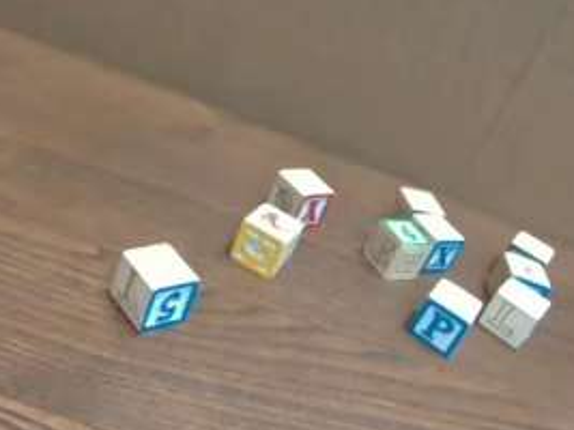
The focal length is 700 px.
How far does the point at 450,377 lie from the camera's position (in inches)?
16.47

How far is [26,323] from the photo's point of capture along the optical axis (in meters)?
0.33

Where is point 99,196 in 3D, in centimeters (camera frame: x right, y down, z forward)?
(-11.8, -1.2, 43.6)

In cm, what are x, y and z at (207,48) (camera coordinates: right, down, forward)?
(-7.1, -14.7, 61.1)

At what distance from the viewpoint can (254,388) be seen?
34.8 cm

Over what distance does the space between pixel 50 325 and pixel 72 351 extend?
0.02 meters

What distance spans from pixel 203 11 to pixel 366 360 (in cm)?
34.4

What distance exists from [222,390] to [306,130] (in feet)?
1.12

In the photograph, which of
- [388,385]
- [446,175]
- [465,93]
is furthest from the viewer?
[446,175]

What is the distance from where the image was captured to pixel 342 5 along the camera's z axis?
0.58 metres

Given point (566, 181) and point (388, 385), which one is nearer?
point (388, 385)

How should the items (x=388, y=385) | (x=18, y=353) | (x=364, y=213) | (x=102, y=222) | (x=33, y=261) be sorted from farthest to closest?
(x=364, y=213)
(x=102, y=222)
(x=388, y=385)
(x=33, y=261)
(x=18, y=353)

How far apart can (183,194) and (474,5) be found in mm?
287

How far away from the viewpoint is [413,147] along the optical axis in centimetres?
63.5

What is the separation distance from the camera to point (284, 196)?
0.49 meters

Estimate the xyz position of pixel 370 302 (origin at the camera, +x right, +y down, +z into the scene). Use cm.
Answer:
(5.3, 5.6, 45.3)

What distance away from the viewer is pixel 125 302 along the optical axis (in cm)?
35.1

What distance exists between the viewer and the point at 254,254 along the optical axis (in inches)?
16.80

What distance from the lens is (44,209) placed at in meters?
0.40

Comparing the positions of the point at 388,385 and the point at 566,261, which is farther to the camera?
the point at 566,261

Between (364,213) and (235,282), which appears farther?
(364,213)

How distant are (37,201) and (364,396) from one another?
0.22 meters

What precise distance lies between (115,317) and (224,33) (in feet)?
1.08
